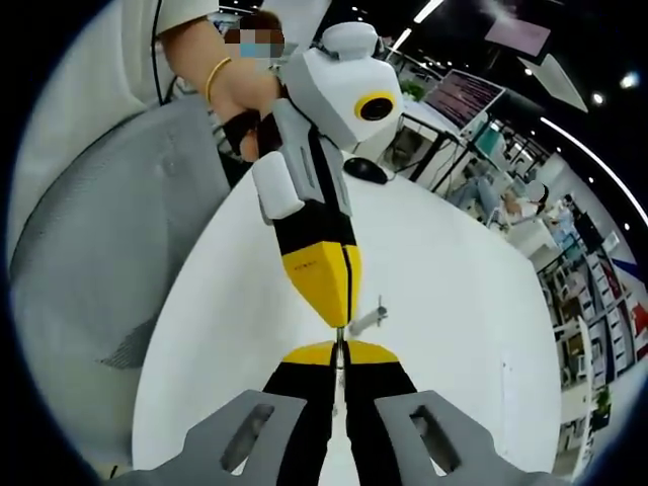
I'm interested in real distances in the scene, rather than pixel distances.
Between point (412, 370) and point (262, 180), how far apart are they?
278 millimetres

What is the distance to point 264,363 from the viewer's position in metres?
0.19

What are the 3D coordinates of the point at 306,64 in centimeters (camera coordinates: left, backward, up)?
(1.7, -9.4, 11.0)

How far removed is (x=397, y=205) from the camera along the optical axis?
45.4 cm

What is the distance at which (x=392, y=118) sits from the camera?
133 mm

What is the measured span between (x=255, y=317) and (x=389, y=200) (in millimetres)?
358

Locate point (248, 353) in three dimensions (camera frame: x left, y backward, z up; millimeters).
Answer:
(88, -186, -110)

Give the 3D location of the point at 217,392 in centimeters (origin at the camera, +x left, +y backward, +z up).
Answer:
(11.4, -14.8, -14.2)

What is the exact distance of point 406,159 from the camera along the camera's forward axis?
7.899 ft

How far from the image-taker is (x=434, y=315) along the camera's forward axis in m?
0.31

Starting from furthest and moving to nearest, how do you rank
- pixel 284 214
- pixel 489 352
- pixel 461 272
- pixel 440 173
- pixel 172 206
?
1. pixel 440 173
2. pixel 461 272
3. pixel 489 352
4. pixel 172 206
5. pixel 284 214

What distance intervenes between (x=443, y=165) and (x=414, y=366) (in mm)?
2015

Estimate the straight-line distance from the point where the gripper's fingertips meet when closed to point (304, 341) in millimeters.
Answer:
108

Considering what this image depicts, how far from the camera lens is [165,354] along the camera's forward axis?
14.4 centimetres

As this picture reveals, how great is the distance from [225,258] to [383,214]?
0.30 meters

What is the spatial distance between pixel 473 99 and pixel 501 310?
622mm

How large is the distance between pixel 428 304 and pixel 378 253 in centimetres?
11.9

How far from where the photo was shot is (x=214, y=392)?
147mm

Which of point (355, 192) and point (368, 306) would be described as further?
point (355, 192)

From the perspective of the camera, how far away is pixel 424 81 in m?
3.39

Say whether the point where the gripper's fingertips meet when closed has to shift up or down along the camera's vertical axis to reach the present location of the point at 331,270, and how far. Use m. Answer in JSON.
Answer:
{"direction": "up", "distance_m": 0.050}

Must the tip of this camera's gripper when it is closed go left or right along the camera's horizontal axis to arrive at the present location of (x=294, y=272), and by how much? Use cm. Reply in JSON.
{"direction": "left", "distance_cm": 2.5}

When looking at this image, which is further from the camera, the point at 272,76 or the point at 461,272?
the point at 461,272

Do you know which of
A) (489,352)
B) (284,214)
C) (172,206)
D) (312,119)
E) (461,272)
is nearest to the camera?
(284,214)

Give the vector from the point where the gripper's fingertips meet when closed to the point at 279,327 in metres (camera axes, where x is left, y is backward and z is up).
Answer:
(0.064, -0.091, -0.027)

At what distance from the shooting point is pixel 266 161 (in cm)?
9.7

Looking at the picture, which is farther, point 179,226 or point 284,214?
point 179,226
